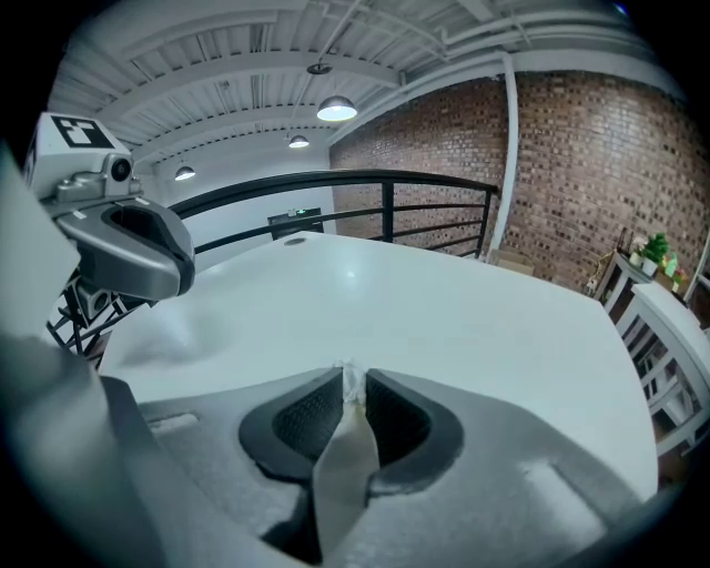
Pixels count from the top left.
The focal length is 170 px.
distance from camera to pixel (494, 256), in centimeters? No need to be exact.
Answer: 145 cm
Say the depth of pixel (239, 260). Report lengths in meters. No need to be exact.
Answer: 0.37 m
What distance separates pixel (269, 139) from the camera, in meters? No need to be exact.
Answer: 3.50 m
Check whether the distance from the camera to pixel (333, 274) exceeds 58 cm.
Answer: no
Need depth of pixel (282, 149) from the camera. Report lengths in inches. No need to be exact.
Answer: 151 in
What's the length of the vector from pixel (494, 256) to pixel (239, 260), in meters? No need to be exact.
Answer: 2.04 m
